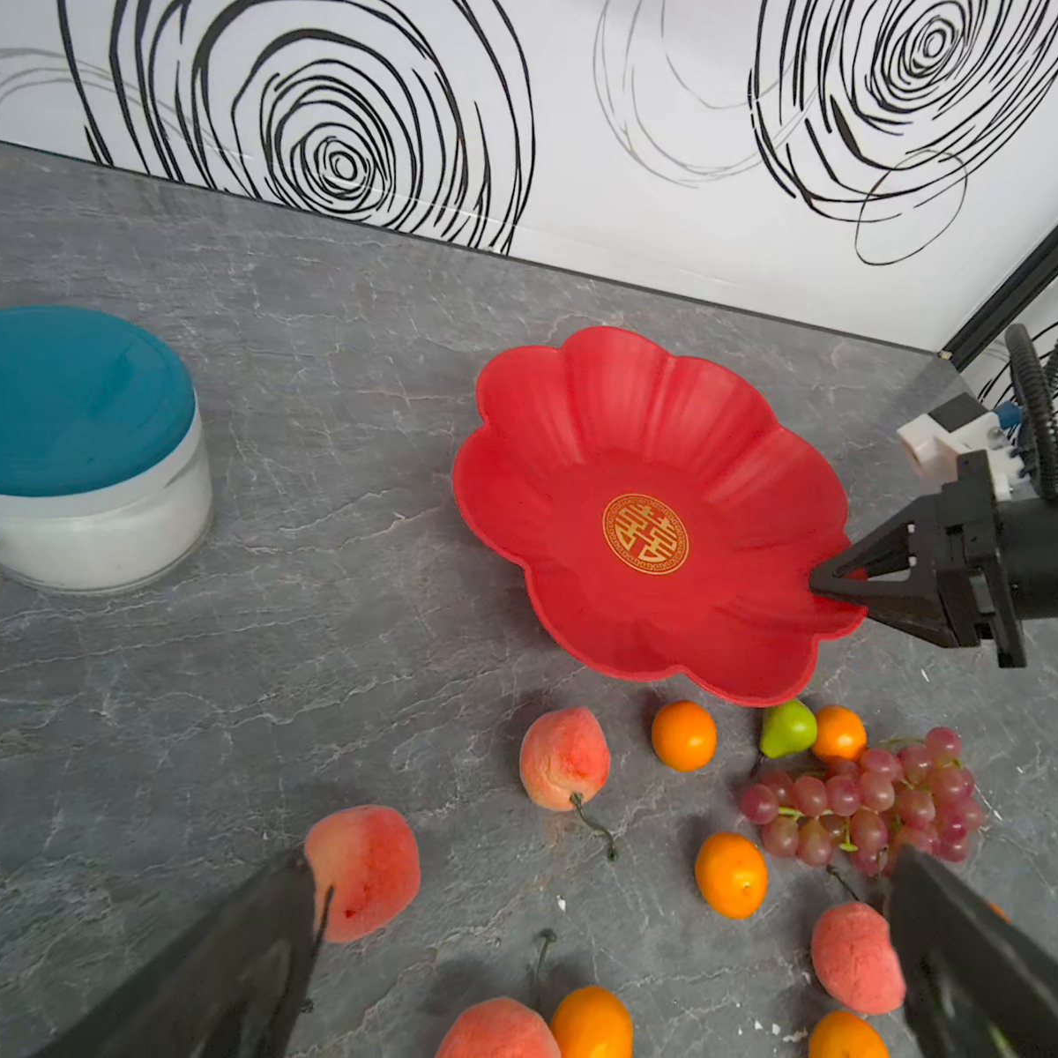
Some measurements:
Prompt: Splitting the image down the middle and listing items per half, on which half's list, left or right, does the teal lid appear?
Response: left

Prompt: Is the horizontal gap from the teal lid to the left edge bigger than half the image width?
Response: no

